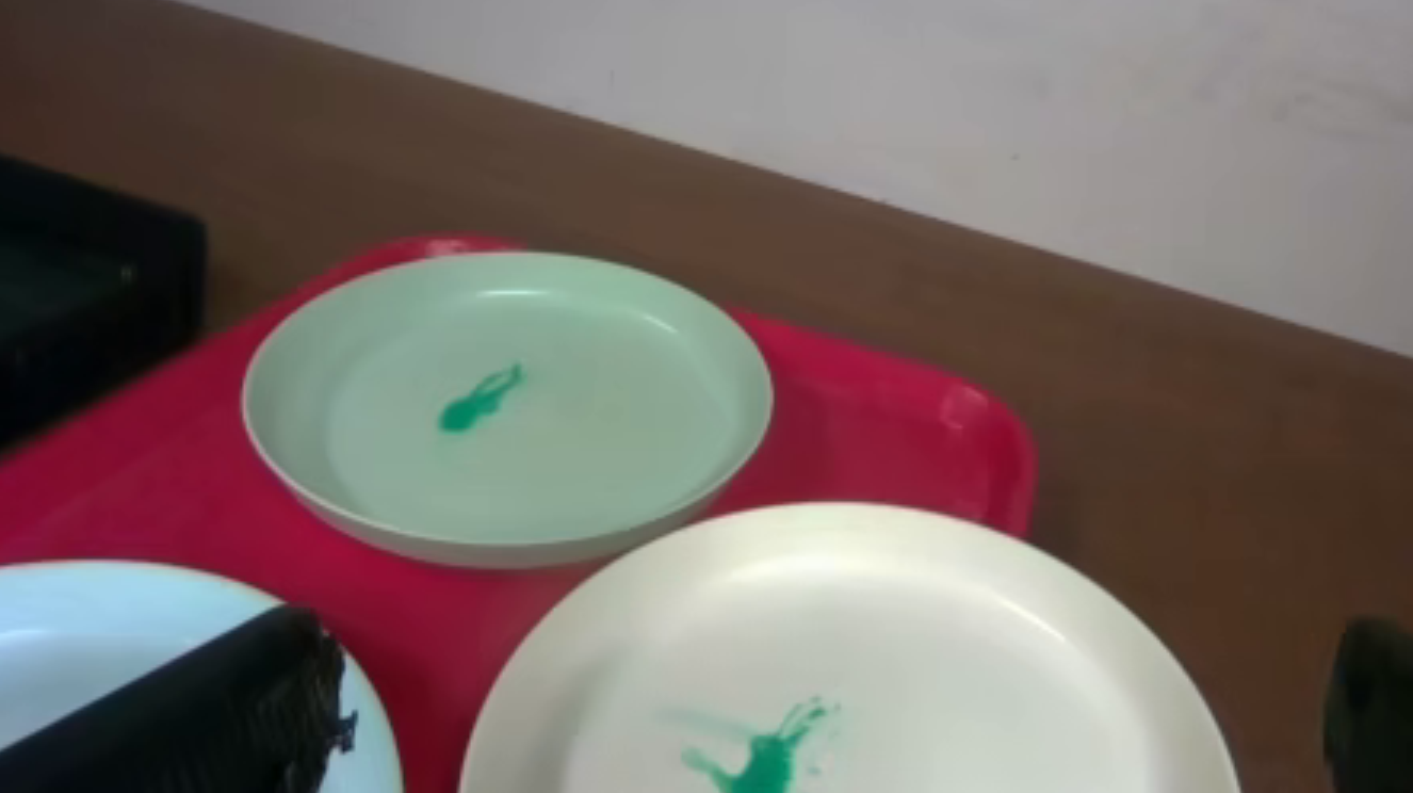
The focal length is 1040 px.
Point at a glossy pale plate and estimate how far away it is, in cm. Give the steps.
Pixel: (509, 398)
Edges: (244, 409), (768, 409)
Apparent size = 768 - 244 = 524 px
True size: about 18.5 cm
Distance = focal length * true size / apparent size = 1040 * 18.5 / 524 = 36.7 cm
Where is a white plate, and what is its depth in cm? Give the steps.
Pixel: (979, 714)
Edges: (497, 684), (1190, 684)
Apparent size = 1190 - 497 = 693 px
True size: about 19.4 cm
Distance = focal length * true size / apparent size = 1040 * 19.4 / 693 = 29.1 cm
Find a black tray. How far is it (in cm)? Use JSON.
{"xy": [14, 270], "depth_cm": 42.1}
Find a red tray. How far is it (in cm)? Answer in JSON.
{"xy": [142, 484], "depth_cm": 33.2}
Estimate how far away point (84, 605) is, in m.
0.279
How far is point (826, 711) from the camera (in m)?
0.296
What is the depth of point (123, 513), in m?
0.321
